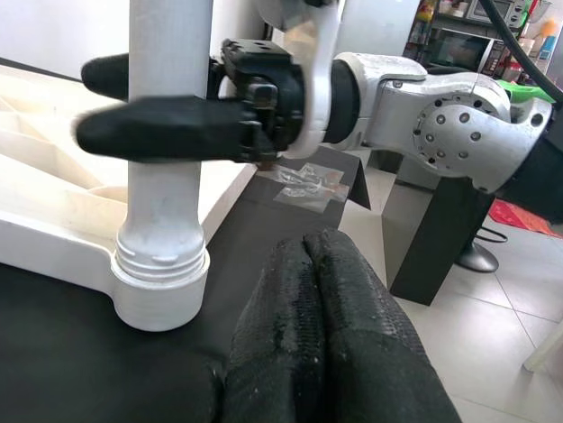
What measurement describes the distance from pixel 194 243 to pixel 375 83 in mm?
146

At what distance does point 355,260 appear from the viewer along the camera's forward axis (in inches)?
2.93

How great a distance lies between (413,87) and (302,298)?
7.09 inches

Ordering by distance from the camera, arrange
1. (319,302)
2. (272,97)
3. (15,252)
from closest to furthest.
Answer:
(319,302) → (272,97) → (15,252)

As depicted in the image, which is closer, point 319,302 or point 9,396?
point 319,302

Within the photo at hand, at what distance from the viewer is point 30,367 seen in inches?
8.03

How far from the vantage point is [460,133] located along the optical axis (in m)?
0.205

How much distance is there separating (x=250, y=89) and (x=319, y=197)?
347mm

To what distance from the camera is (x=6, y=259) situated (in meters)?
0.265

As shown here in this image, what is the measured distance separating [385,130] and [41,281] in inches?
10.05

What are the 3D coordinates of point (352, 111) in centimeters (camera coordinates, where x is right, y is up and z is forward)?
(4.0, 5.7, 20.8)

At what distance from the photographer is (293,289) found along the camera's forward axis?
0.068 metres

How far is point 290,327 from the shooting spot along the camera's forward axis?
60 millimetres

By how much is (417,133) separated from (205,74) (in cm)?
12.5

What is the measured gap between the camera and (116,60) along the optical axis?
0.724 feet

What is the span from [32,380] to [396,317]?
218 mm

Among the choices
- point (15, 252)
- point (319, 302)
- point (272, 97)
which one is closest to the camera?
point (319, 302)

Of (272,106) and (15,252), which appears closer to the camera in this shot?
(272,106)

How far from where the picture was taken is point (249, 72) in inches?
7.08

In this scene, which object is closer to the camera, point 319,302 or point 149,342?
point 319,302

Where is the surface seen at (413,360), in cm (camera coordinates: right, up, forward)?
(2.1, -2.3, 5.8)

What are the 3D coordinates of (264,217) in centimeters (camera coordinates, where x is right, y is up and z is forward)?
(-2.0, -0.7, 42.9)

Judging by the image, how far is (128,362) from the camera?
21.9 cm
